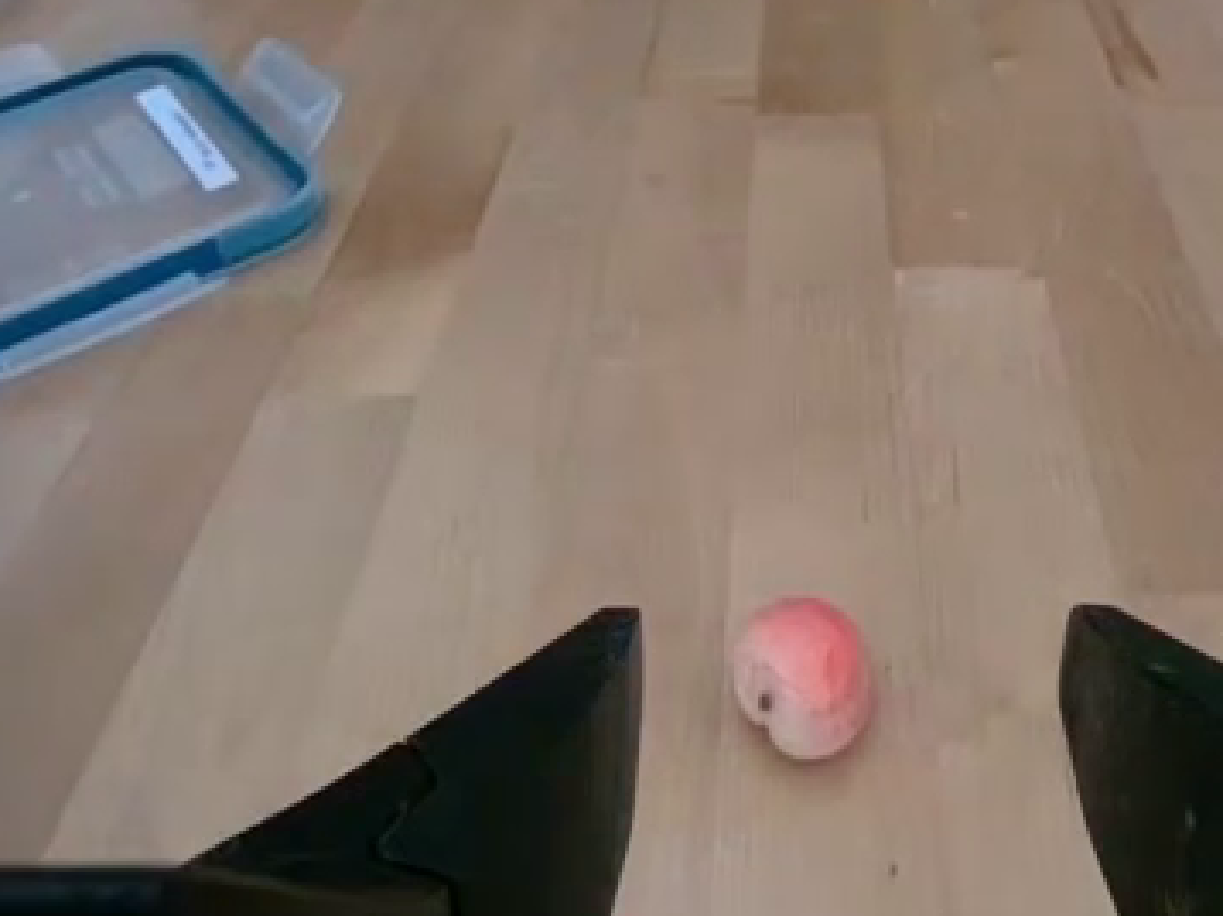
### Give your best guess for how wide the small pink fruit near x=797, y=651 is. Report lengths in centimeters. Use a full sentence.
The real-world width of the small pink fruit near x=797, y=651 is close to 3.2 cm.

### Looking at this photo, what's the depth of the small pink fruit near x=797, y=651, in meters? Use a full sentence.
The small pink fruit near x=797, y=651 lies at roughly 0.226 m from the camera.

